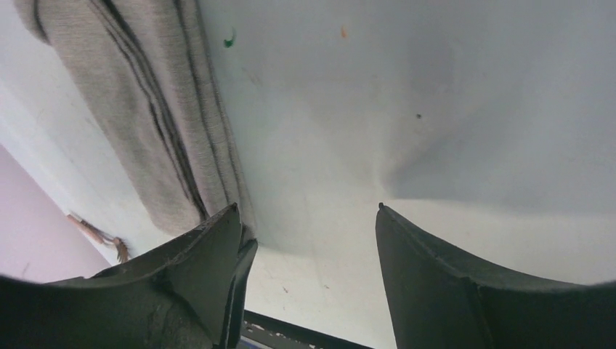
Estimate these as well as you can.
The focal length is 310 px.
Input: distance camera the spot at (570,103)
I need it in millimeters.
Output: approximately 95 millimeters
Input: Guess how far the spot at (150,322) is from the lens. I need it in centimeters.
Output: approximately 6.4 centimeters
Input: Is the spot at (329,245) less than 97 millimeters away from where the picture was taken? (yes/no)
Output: no
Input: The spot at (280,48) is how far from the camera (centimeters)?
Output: approximately 14.1 centimeters
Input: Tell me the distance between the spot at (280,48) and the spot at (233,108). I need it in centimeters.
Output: approximately 5.4 centimeters
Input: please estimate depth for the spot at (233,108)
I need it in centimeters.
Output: approximately 18.1 centimeters
